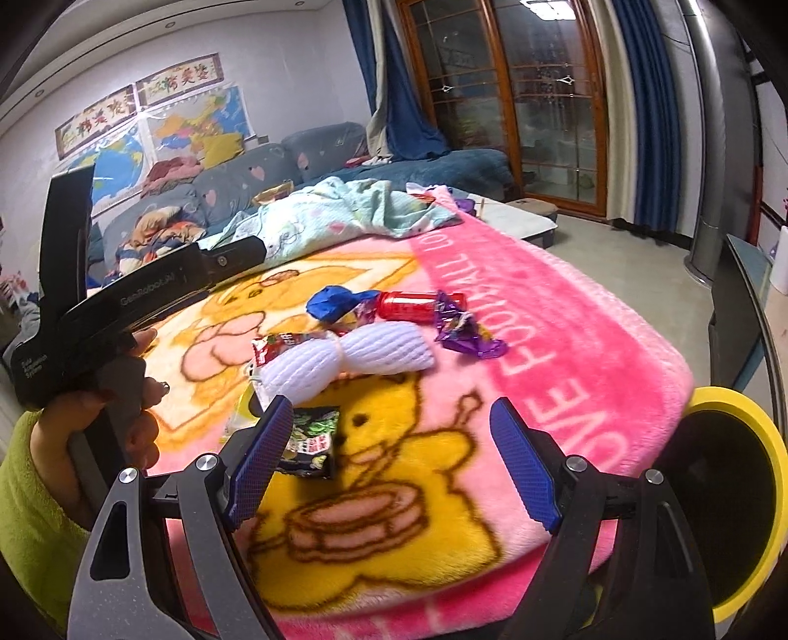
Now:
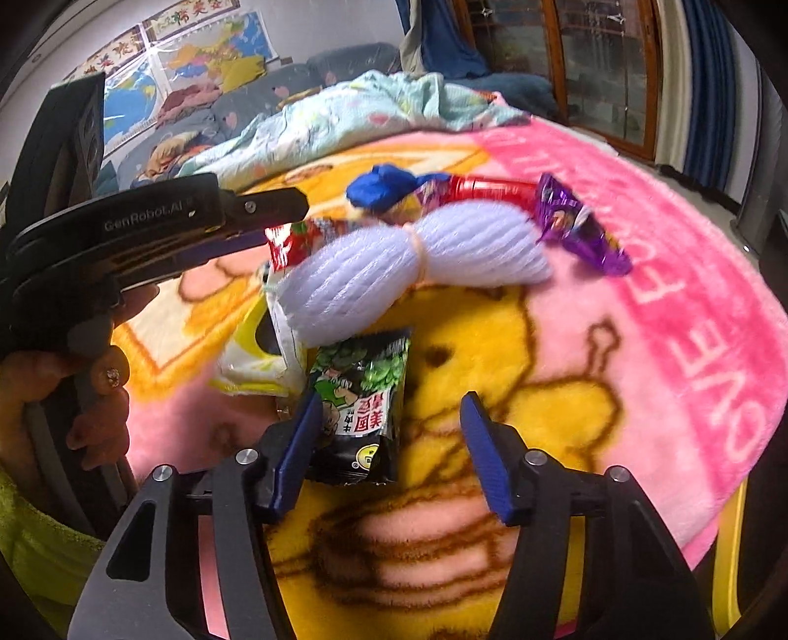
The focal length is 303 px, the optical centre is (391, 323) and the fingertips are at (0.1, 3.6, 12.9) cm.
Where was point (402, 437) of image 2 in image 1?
[337, 465]
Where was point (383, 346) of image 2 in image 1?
[321, 415]
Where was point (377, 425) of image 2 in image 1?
[323, 448]
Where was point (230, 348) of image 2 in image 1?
[232, 416]
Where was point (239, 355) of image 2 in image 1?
[239, 419]
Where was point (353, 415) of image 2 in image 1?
[307, 444]
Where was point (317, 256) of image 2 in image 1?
[282, 356]
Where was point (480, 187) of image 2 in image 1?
[397, 302]
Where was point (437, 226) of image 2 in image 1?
[353, 338]
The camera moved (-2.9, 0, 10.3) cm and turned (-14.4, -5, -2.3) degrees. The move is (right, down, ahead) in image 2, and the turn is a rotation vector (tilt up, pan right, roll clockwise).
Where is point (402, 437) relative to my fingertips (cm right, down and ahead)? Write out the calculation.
In image 1: (337, 465)
Lens distortion: too large to triangulate
Depth ≈ 12.5 cm
Right of the camera ≈ 0.5 cm
Down from the camera ≈ 5.0 cm
From the fingertips = (right, down, depth) − fingertips = (0.5, 5.0, 12.5) − (0.1, 3.6, 12.9) = (0.4, 1.4, -0.4) cm
Between the fingers? maybe
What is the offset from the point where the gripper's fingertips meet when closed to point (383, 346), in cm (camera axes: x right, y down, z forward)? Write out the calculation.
In image 1: (321, 415)
Lens distortion: too large to triangulate
Depth ≈ 14.3 cm
Right of the camera = (x − centre x) × depth / focal length = (383 − 391) × 14.3 / 303 = -0.4 cm
Down from the camera = (y − centre y) × depth / focal length = (346 − 323) × 14.3 / 303 = 1.1 cm
From the fingertips = (right, down, depth) − fingertips = (-0.4, 1.1, 14.3) − (0.1, 3.6, 12.9) = (-0.5, -2.5, 1.4) cm
Between the fingers? no
